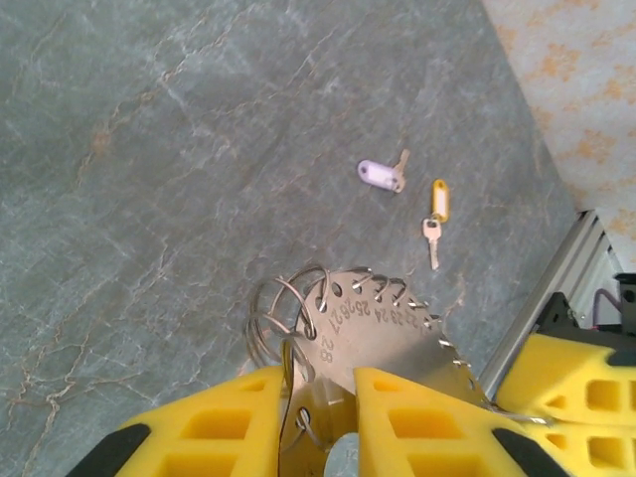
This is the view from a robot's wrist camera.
Lateral offset, tool tip to the small whitish key near (431, 228)?
1: left: 0.117 meters
2: right: 0.117 meters
2
Report the depth value at the small whitish key near (431, 228).
1: 0.406 meters
2: 0.771 meters
1
